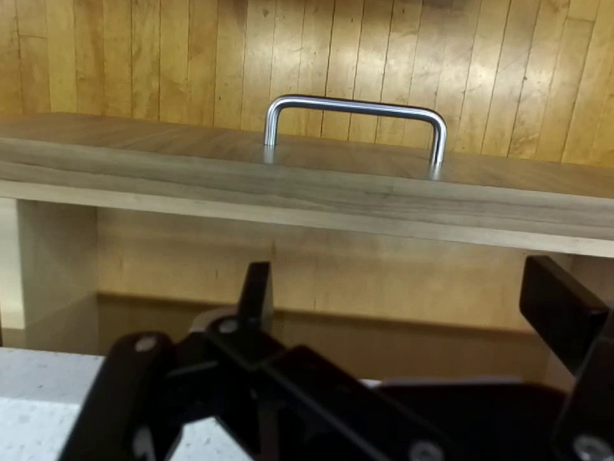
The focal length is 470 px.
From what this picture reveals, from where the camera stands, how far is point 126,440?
0.267 ft

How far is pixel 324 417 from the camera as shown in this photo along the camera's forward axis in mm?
80

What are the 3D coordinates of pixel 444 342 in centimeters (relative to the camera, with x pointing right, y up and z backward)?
(10.4, -8.4, -35.3)

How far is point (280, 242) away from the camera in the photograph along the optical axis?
339mm

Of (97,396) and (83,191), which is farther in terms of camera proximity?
(83,191)

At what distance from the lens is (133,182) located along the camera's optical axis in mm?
216

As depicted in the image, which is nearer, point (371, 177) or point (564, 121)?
point (371, 177)

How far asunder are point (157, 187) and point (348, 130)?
0.78 metres

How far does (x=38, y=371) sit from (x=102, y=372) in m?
0.13

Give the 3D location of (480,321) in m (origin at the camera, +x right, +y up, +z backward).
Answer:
(0.131, -0.068, -0.353)

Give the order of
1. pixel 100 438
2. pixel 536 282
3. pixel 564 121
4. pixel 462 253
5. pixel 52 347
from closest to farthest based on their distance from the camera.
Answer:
pixel 100 438
pixel 536 282
pixel 52 347
pixel 462 253
pixel 564 121

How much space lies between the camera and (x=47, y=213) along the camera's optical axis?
0.896ft

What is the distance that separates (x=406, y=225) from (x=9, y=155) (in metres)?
0.18

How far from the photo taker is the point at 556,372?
33.2 centimetres

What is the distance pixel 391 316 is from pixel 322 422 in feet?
0.92

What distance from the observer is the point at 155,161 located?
0.21 m

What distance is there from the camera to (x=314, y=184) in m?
0.21

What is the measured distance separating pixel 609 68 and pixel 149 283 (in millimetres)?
982

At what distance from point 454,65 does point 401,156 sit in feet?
2.37

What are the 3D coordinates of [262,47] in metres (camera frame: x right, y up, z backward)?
(-0.086, 0.357, -0.914)

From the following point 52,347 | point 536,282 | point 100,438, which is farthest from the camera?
point 52,347

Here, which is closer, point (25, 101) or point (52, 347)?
point (52, 347)

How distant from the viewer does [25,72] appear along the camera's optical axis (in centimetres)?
94.2
